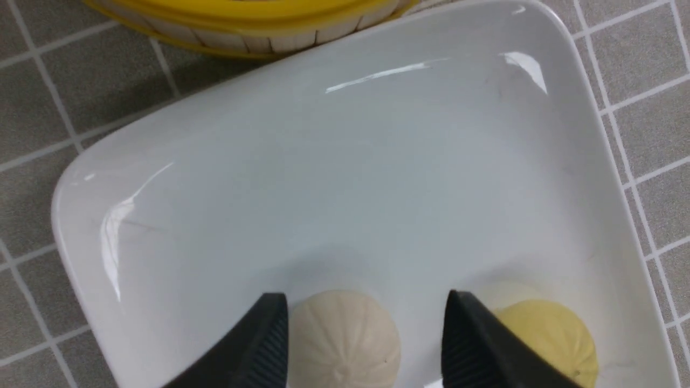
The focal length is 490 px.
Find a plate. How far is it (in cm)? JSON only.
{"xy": [351, 178], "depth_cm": 22.6}
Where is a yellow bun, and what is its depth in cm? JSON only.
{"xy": [550, 334], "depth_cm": 21.3}
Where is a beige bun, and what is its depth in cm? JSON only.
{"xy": [345, 340], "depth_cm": 22.5}
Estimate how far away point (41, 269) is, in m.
0.220
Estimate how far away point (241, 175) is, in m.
0.219
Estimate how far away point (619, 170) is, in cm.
25.1
